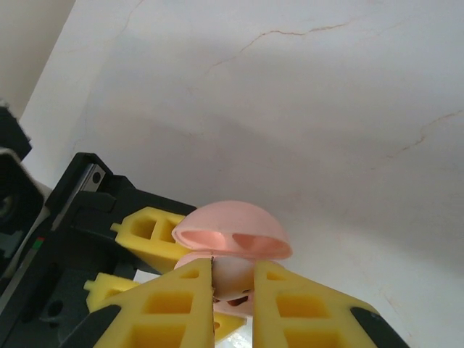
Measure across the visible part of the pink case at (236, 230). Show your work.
True size ≈ 4.4 cm
Edge pixels: (172, 236), (282, 227)
Size in pixels = √((282 − 172)² + (236 − 227)²) = 110 px
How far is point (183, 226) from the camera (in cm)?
11.0
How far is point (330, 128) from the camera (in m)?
0.203
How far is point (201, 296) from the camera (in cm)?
6.8
